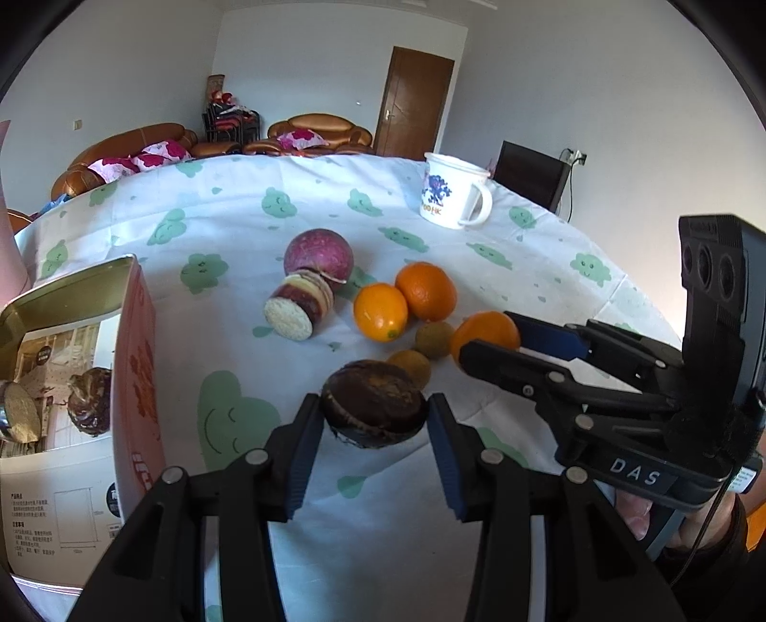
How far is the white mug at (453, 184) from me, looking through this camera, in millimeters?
352 mm
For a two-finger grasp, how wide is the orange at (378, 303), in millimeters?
34 mm
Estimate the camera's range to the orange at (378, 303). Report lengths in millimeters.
179 mm
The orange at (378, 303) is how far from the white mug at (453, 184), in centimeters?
26.9 cm
